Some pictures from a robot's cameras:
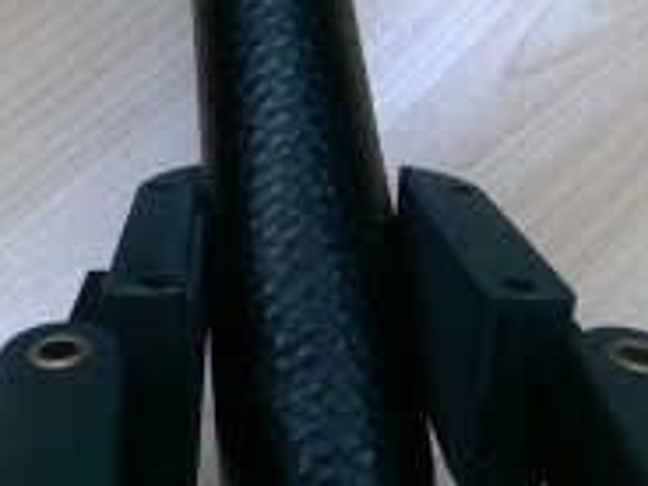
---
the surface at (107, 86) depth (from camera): 19.7cm
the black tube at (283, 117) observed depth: 10.1cm
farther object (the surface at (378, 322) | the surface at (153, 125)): the surface at (153, 125)
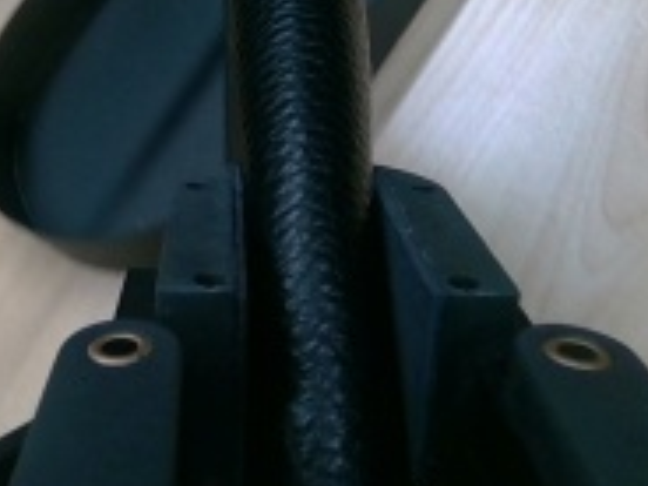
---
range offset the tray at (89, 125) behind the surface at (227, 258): 23.0cm
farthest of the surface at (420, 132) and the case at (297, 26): the surface at (420, 132)
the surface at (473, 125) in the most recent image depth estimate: 25.6cm
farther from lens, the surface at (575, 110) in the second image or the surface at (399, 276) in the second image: the surface at (575, 110) in the second image
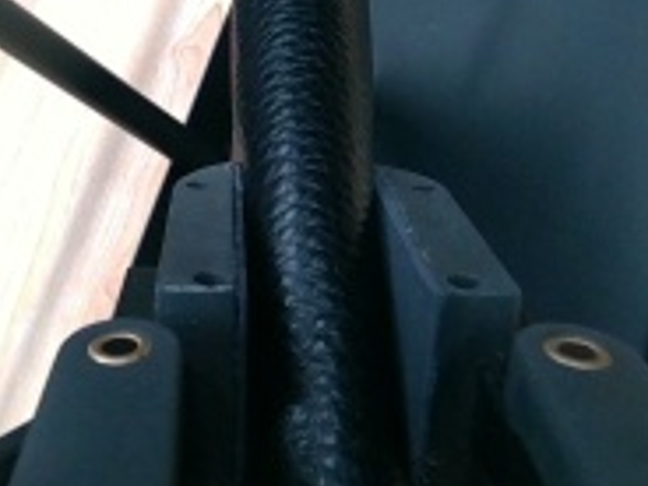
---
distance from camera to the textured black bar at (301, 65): 10.9cm
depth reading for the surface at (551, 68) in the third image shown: 23.2cm
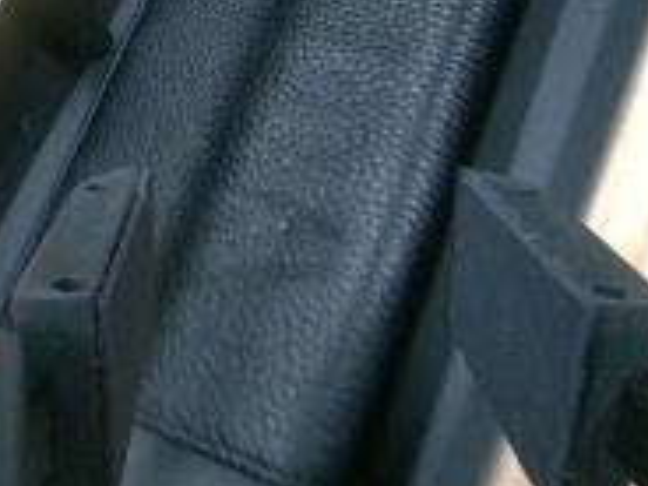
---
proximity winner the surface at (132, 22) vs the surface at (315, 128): the surface at (315, 128)
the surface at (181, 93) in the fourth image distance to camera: 18.3cm
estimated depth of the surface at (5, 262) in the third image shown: 32.4cm
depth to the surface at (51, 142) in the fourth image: 21.2cm
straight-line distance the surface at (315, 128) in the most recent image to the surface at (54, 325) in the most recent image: 10.5cm
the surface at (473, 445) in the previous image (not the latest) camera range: 8.2cm
